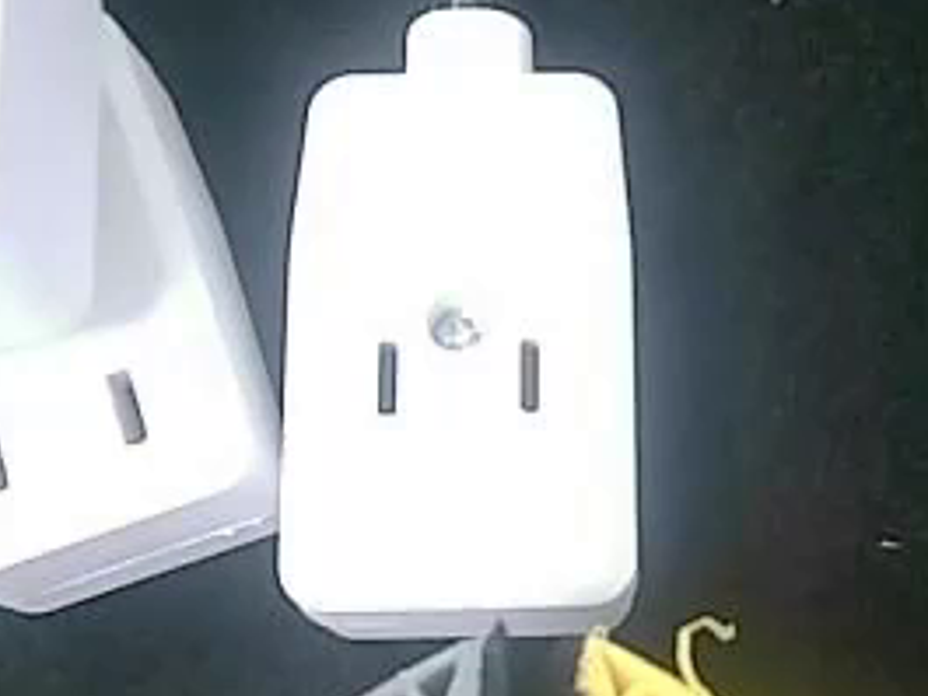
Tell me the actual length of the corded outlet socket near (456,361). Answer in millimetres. Around 60 mm
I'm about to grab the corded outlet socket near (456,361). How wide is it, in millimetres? Around 30 mm
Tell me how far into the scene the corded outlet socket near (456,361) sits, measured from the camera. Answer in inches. Around 5.4 in
